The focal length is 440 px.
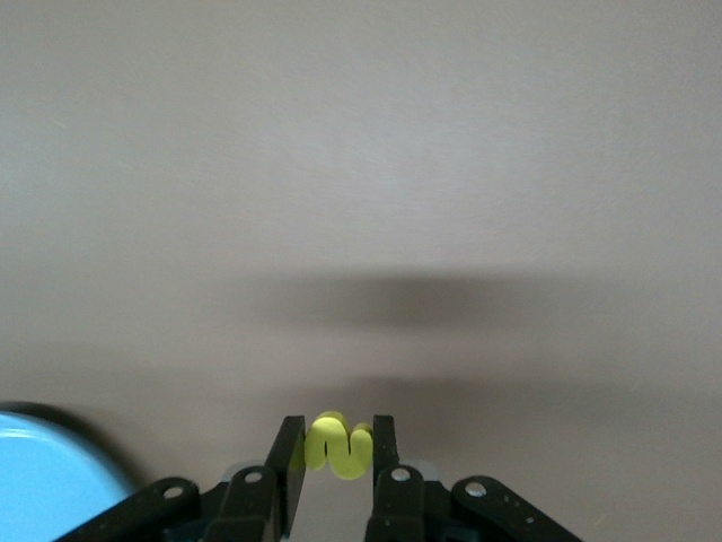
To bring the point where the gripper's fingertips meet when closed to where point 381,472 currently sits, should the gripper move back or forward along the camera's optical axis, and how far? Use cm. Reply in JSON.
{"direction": "back", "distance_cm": 4.5}

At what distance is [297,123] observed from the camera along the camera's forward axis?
237mm

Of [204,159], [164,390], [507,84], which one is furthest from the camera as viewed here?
[164,390]

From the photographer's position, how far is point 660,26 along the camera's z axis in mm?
212

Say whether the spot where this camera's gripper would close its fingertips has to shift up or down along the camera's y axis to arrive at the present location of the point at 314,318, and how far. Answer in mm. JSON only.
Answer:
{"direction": "up", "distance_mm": 38}

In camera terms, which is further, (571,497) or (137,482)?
(137,482)

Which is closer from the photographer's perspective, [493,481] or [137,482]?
[493,481]

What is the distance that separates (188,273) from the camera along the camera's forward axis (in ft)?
0.836

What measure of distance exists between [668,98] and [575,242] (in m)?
0.082

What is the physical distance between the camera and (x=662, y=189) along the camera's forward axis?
22.2cm

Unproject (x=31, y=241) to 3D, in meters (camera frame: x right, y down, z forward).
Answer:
(-0.202, -0.021, 0.263)

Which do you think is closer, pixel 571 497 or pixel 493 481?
pixel 493 481

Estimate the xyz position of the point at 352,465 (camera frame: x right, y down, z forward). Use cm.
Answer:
(-0.4, 6.5, 14.9)

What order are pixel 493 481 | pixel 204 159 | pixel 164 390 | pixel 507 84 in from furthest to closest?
pixel 164 390 > pixel 204 159 > pixel 507 84 > pixel 493 481

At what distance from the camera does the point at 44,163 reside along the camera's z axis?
255 mm

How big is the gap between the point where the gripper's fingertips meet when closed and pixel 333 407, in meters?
0.093

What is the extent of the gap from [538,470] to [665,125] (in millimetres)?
196

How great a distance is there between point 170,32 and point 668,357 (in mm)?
322

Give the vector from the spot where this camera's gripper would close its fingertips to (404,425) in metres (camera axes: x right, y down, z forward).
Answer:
(0.033, 0.024, 0.088)

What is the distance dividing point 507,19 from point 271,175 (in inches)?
5.74

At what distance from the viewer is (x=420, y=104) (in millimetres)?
229

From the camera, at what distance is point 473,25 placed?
0.221m

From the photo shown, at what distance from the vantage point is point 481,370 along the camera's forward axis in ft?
0.800

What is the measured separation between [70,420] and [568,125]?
341 mm

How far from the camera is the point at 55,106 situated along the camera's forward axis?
250 mm

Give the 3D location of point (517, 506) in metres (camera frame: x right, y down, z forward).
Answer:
(0.036, 0.054, 0.102)

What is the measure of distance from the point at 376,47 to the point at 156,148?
134 millimetres
